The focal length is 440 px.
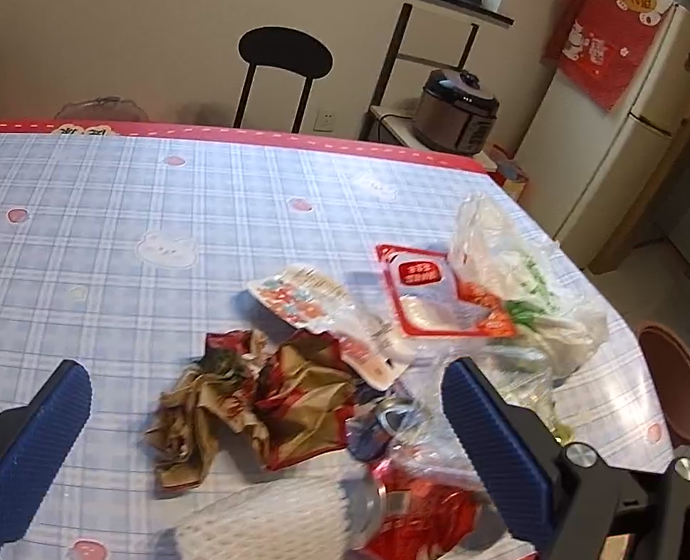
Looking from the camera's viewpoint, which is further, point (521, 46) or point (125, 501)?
point (521, 46)

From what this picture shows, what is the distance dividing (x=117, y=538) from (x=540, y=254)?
0.584 meters

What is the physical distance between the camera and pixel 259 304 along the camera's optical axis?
434 mm

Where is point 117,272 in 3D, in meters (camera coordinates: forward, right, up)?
(0.400, -0.227, 0.005)

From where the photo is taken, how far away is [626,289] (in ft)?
7.122

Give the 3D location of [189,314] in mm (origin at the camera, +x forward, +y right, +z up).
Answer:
(397, -146, -35)

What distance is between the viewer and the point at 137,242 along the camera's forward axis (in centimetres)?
43.3

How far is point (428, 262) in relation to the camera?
1.581 feet

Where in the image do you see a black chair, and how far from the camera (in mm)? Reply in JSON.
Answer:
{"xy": [285, 48], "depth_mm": 1003}

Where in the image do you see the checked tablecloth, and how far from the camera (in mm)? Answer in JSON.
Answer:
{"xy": [55, 228], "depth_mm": 406}

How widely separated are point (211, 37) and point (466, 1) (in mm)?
992

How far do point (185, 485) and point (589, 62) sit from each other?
195.3 cm

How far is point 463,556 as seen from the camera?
12.42 inches

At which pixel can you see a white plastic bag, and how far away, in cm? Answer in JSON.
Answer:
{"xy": [525, 278], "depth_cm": 49.8}

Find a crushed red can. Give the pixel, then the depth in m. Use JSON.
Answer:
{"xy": [418, 520], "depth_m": 0.303}

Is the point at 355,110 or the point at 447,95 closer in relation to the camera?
the point at 447,95

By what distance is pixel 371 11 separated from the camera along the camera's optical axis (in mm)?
1316

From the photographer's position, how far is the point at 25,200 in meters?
0.415

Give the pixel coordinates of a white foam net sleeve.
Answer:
(261,541)

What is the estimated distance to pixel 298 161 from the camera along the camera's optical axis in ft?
2.055

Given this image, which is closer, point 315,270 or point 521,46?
point 315,270

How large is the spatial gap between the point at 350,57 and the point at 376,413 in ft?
4.588
